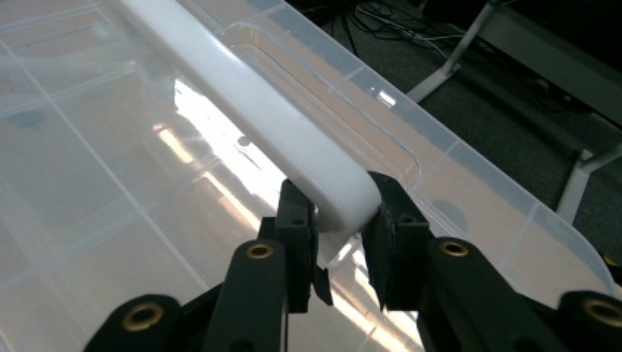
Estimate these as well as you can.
Checking: how far is pixel 429,40 from my camera right now?
A: 1.73 m B: 3.24 m
Answer: A
distance camera pixel 393,59
A: 1.58 m B: 0.87 m C: 0.48 m D: 2.88 m
Answer: A
What is the distance between the camera and pixel 297,166?
A: 0.10 m B: 0.17 m
Answer: A
From where this photo was taken, how far away is pixel 410,40?
A: 1.71 m B: 4.32 m C: 6.87 m D: 2.71 m
Answer: A
In this picture, how far from the camera is pixel 439,46?
A: 2.83 m B: 1.72 m C: 4.63 m D: 1.05 m
Answer: B
Depth comparison between pixel 302,185 and pixel 552,121: which is farther?
A: pixel 552,121 B: pixel 302,185
Answer: A
Work out how far pixel 410,40 is from pixel 393,59.
A: 0.46 m B: 0.11 m C: 0.23 m
Answer: C
